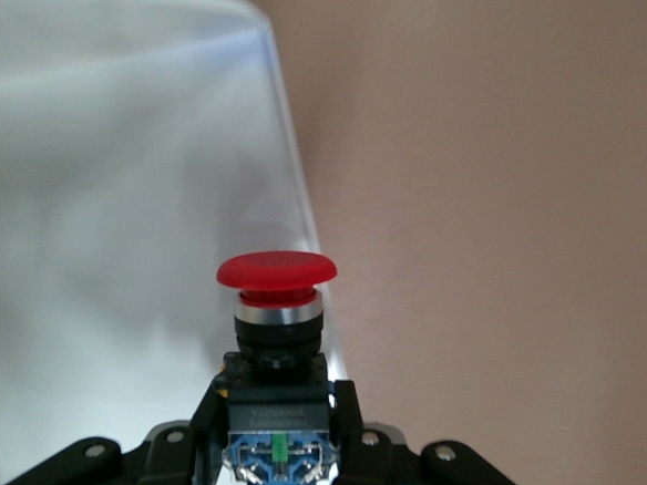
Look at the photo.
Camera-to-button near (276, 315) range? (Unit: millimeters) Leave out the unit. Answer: 134
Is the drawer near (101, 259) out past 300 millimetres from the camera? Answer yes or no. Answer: No
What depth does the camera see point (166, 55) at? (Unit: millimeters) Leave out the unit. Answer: 207
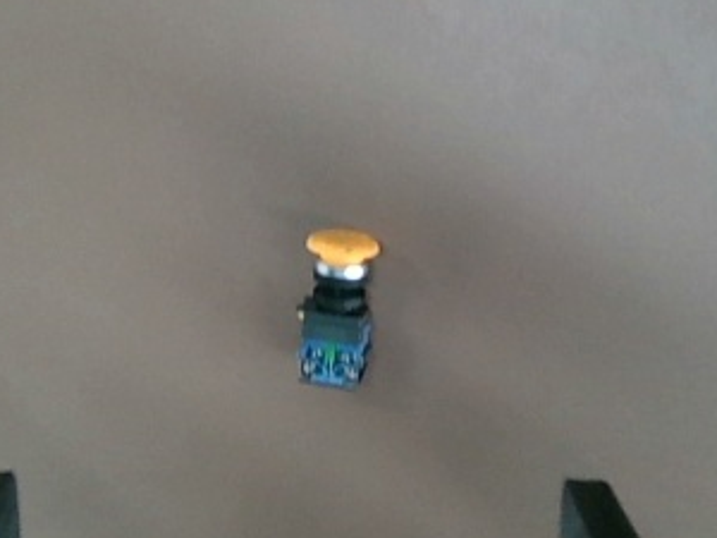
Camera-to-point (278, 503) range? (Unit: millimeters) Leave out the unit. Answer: 555
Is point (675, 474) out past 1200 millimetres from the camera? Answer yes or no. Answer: No
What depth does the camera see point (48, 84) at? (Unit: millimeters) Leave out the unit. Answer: 526
